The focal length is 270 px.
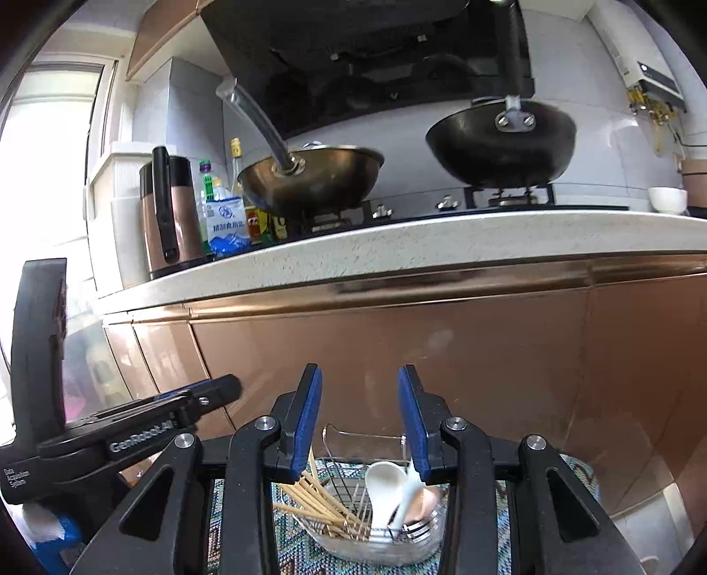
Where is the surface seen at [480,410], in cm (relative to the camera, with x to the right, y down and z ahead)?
(15.0, 13.6, 29.6)

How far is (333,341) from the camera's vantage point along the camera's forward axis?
1.038 feet

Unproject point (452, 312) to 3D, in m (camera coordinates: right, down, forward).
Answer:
(0.095, 0.011, 0.269)

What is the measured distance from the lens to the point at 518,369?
0.878 feet

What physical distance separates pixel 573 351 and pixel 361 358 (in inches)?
10.17

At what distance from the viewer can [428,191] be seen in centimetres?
75.3

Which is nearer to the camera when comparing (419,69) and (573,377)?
(573,377)

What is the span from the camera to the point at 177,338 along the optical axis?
0.41 m

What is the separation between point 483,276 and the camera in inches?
9.76

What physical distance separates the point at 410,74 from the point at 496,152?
464 mm

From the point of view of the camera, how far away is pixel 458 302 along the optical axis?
263mm

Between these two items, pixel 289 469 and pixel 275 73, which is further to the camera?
pixel 275 73

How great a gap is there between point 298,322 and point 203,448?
0.838 feet

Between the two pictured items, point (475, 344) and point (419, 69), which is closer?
point (475, 344)

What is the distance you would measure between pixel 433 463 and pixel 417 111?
89.6cm

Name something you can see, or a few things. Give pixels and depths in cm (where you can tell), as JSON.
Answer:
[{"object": "blue-and-white salt bag", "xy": [228, 226], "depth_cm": 59.5}, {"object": "steel wok", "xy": [313, 181], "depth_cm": 46.7}, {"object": "cloth stand copper-coloured cabinet doors", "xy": [442, 354], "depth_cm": 28.6}, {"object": "white bowl", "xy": [667, 199]}, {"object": "copper kettle", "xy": [165, 217], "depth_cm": 40.0}, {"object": "clear drip tray", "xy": [376, 548]}]

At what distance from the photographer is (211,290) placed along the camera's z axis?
0.34 meters

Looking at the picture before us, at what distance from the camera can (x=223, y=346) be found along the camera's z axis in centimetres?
37.5
